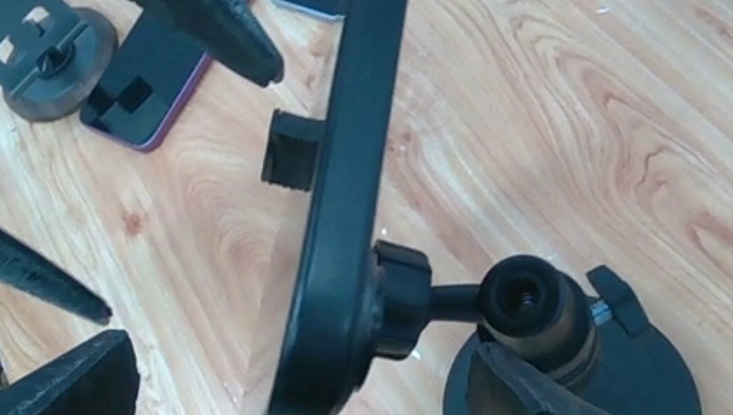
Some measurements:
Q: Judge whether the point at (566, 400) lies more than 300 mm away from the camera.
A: No.
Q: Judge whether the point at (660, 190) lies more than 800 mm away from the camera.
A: No.
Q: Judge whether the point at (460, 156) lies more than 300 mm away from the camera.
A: Yes.
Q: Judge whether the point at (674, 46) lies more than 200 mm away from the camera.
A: Yes.
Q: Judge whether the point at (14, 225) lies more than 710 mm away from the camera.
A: No.
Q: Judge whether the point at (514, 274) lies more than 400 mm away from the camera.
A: No.
